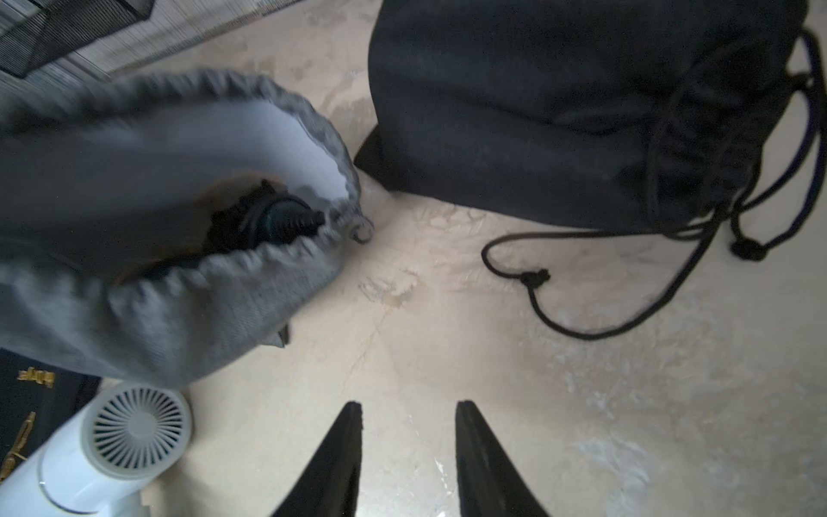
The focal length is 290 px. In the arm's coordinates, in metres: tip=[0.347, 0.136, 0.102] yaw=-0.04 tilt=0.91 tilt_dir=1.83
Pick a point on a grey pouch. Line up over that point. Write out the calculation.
Grey pouch: pixel (101, 327)
Where the gripper would land: (464, 405)
Offset right in the image ≈ -0.101 m
Offset up in the image ≈ 0.027 m
Image right, in the arm's axes = (cos(yaw), sin(yaw)) = (cos(-0.04), sin(-0.04)) = (0.999, -0.040)
Image up, in the arm's axes = (-sin(yaw), cos(yaw)) = (0.040, 0.999)
Move = offset right × image right + offset up × image up = -0.101 × (0.999, -0.040) + 0.027 × (0.040, 0.999) = (-0.100, 0.031) m
New position = tip + move = (0.347, 0.136) + (-0.100, 0.031) = (0.247, 0.167) m
Distance to move = √((-0.100)² + 0.031²) = 0.105 m
Lined up already (within 0.02 m)? 0.105 ≥ 0.02, so no
